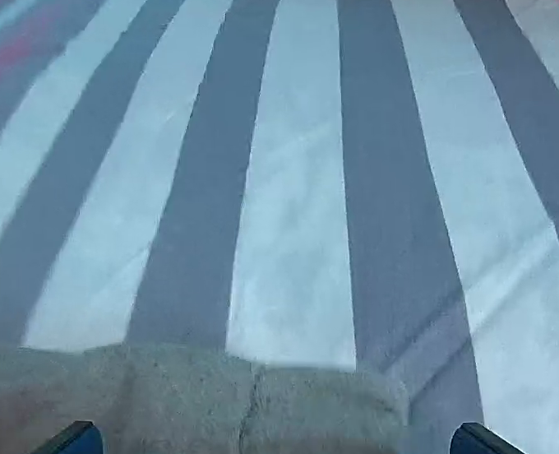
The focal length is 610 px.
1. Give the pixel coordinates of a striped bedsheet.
(x=320, y=126)
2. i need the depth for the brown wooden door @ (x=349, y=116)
There isn't a brown wooden door in this view.
